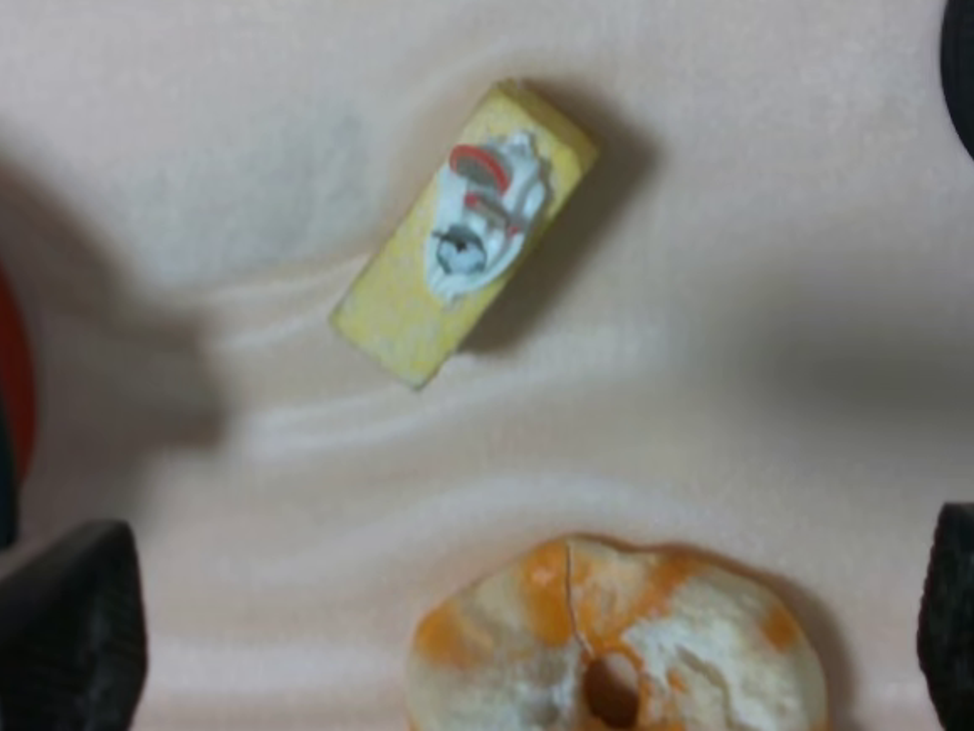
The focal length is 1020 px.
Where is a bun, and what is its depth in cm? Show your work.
Position in the image: (617, 639)
Endpoints: (413, 632), (805, 632)
Apparent size = 805 − 413 = 392 px
Real size ≈ 9.6 cm
Distance = focal length × real size ÷ apparent size = 1020 × 9.6 ÷ 392 = 25.0 cm
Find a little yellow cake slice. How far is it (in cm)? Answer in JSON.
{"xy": [466, 236], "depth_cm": 20.6}
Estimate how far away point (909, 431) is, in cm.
24.3
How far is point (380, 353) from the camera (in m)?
0.223
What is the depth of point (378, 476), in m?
0.268
